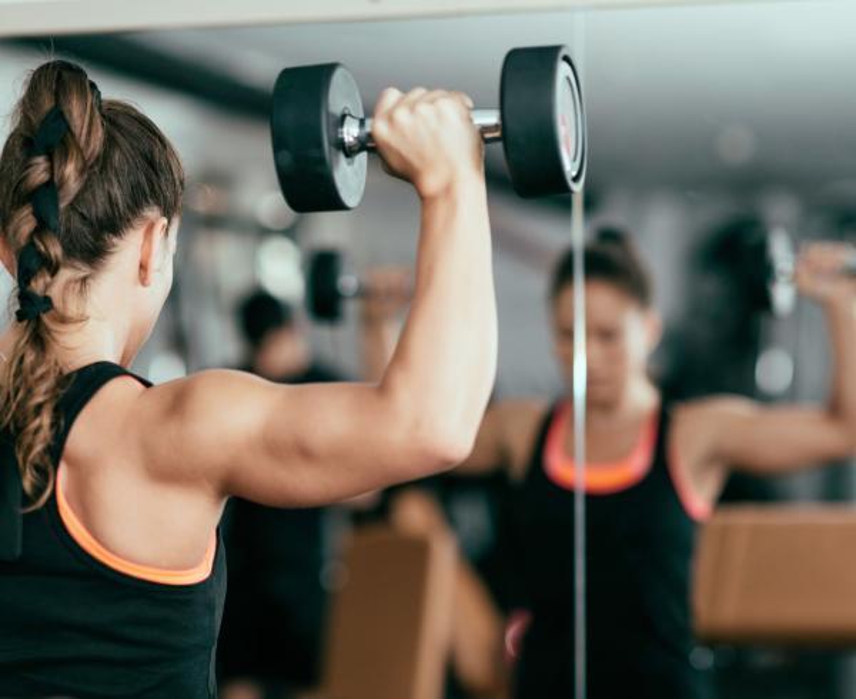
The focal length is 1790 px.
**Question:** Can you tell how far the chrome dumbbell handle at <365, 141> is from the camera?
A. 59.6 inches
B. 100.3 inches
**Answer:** A. 59.6 inches

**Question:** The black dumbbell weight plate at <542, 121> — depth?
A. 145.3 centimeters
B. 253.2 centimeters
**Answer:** A. 145.3 centimeters

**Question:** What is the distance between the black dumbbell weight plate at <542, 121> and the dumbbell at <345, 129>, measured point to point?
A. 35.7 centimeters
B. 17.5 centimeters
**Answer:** B. 17.5 centimeters

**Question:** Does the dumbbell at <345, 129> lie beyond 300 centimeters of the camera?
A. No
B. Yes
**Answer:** A. No

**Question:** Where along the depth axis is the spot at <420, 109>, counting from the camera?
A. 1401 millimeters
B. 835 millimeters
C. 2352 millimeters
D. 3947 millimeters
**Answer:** A. 1401 millimeters

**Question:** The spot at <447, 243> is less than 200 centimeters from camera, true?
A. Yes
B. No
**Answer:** A. Yes

